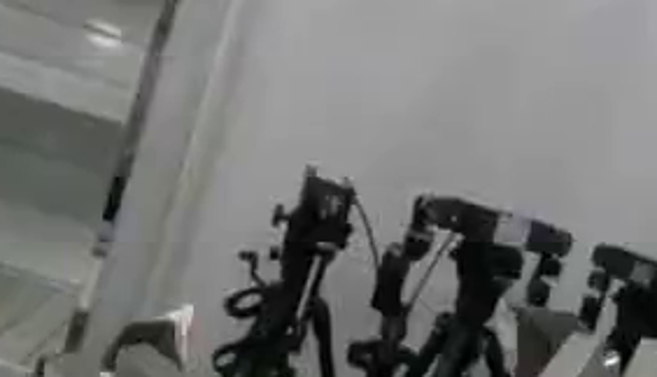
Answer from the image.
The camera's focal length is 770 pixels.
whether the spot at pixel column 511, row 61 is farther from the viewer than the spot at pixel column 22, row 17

yes

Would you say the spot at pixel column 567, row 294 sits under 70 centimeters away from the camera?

no

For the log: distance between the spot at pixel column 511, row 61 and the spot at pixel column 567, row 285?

Roughly 46 centimeters.

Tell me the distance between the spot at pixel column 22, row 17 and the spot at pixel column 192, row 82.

Close to 31 centimeters.

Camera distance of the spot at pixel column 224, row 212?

146 centimeters, roughly.

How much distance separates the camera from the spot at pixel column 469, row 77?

It's about 153 centimeters away.

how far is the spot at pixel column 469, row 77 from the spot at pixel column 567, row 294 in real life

I'd say 47 centimeters.

